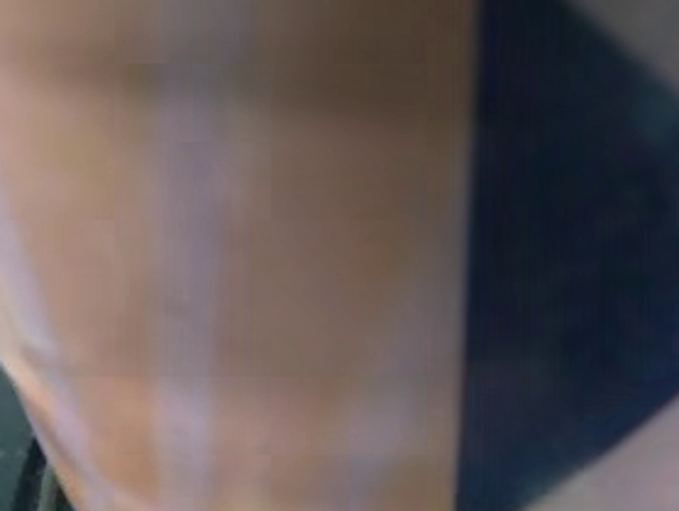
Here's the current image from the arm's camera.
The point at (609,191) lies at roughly 4.3 cm from the camera.
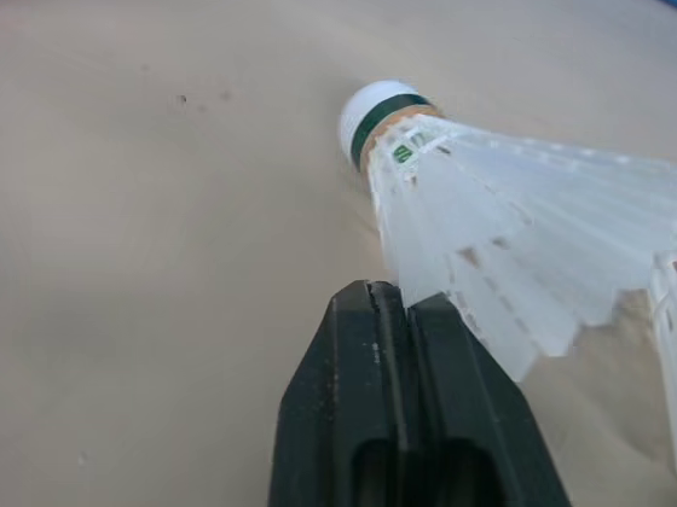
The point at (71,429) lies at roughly 8.6 cm from the camera.
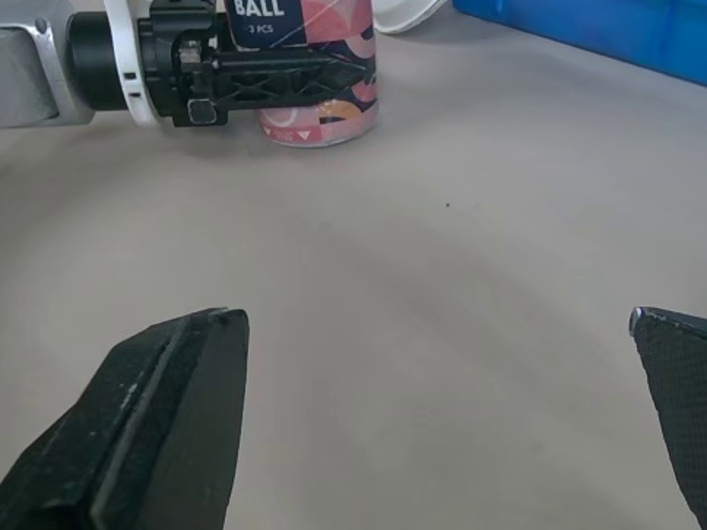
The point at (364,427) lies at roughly 17.0 cm from the camera.
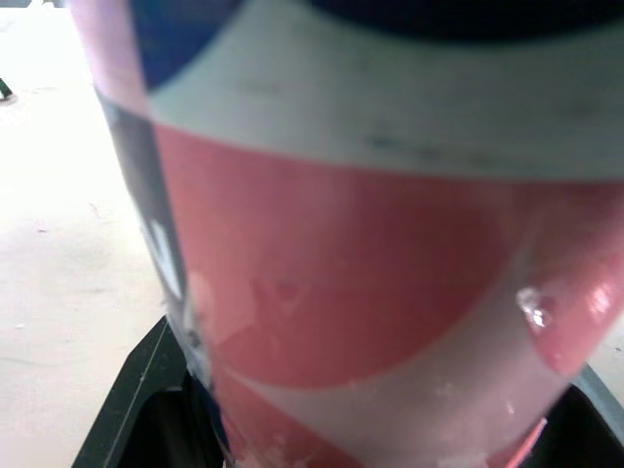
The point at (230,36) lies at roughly 6.2 cm from the camera.
